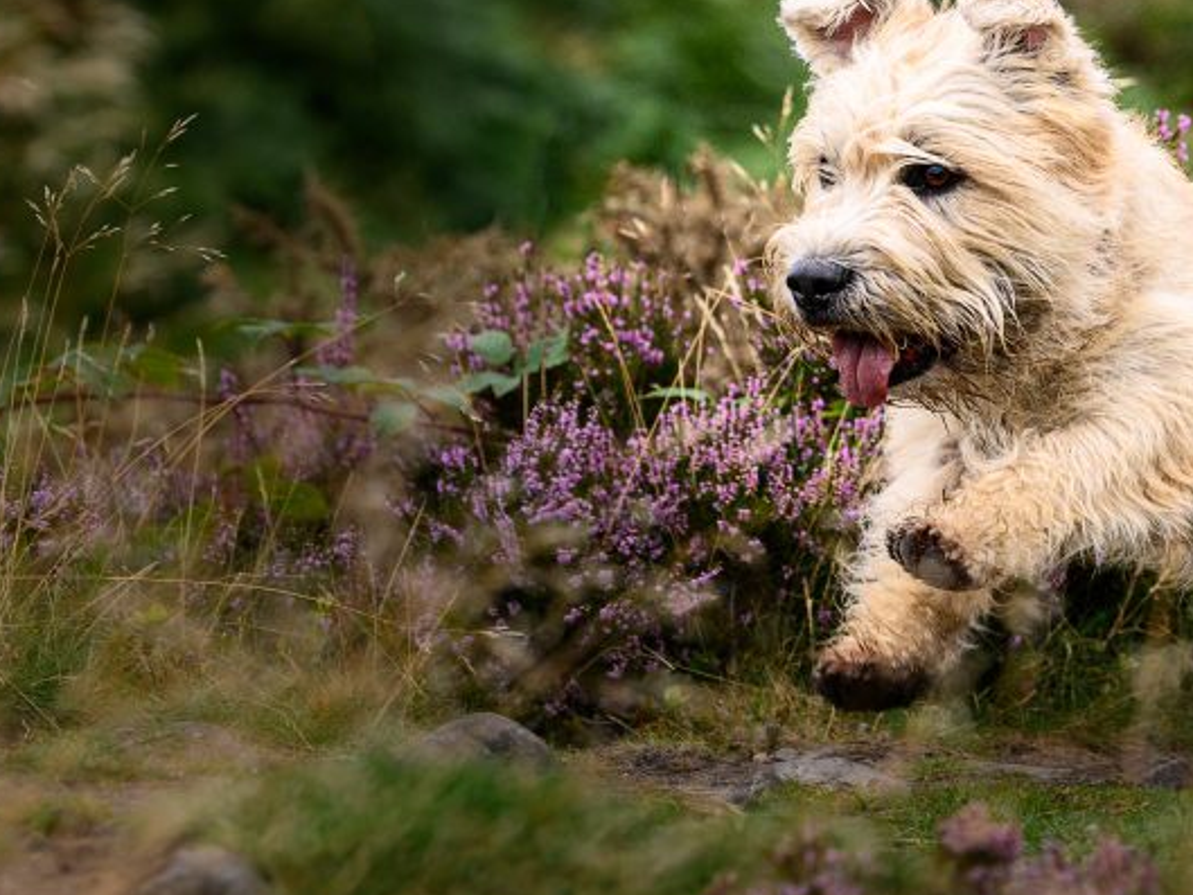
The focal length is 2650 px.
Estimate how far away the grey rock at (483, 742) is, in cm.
491.8
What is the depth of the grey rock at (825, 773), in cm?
537.1
